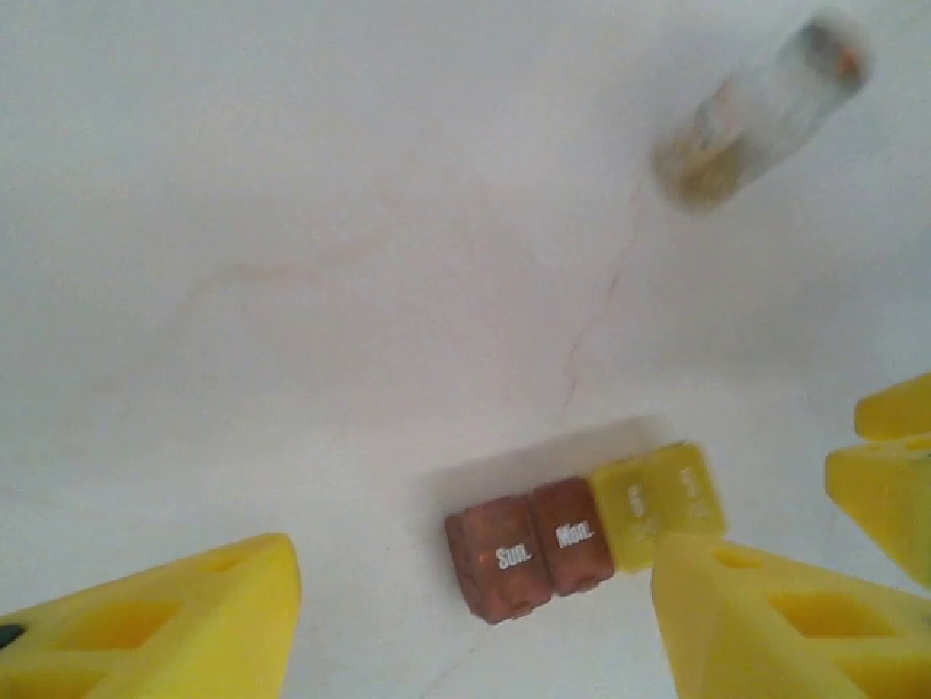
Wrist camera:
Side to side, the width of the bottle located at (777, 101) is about 4.7 cm.
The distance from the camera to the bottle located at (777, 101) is 26.3 cm.
